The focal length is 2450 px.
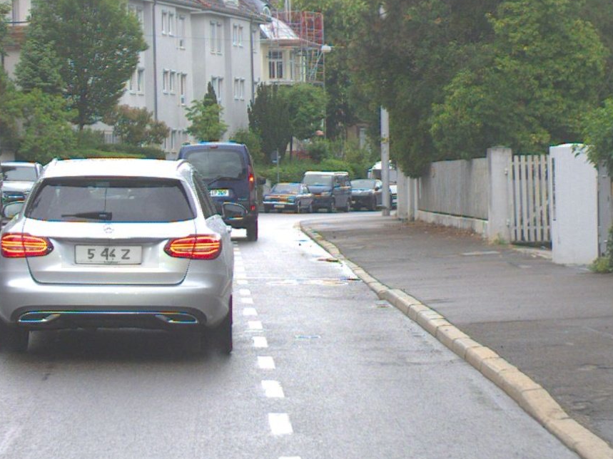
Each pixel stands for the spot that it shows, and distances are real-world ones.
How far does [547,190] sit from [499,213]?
9.69 ft

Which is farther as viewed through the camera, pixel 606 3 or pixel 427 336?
pixel 606 3

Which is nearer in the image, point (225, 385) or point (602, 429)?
point (602, 429)

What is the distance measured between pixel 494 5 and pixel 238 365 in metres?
31.7

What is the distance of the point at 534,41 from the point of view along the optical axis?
139 feet

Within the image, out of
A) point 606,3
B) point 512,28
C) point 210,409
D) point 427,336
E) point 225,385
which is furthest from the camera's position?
point 512,28

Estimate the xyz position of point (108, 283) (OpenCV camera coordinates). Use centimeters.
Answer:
(-137, 37, 1686)

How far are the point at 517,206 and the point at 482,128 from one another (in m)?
3.67

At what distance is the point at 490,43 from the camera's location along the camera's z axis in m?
51.2

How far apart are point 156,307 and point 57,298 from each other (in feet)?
2.24

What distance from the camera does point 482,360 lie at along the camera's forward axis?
58.6 feet

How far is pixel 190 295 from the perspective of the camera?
16.8 meters

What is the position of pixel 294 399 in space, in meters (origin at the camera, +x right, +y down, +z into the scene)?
(-0.07, 1.04, 15.07)

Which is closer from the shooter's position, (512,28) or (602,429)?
(602,429)

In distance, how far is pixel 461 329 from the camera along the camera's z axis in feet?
65.6

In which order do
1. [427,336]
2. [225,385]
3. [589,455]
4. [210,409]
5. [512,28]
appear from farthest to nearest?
[512,28] > [427,336] > [225,385] > [210,409] > [589,455]

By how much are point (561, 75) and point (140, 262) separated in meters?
26.3

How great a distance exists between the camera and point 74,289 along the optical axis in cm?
1684

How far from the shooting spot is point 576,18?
42.5 metres

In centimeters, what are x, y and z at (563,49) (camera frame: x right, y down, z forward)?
(442, -308, 4219)

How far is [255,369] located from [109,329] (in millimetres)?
1066

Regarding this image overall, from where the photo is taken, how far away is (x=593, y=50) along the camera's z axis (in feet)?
139

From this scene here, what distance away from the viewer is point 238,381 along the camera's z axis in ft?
54.1
